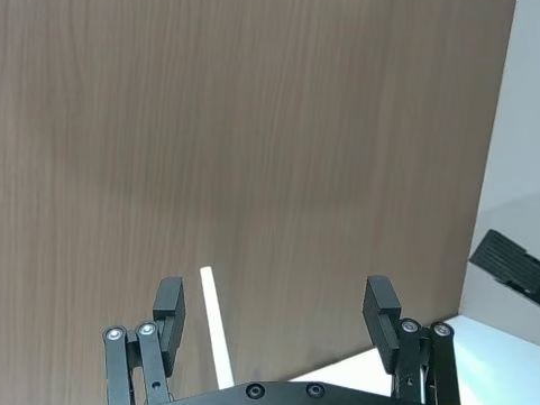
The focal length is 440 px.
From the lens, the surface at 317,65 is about 0.424 m away.
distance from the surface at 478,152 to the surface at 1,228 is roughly 0.653 m
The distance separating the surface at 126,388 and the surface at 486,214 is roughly 0.698 m.
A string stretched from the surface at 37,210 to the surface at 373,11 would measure 0.368 m.
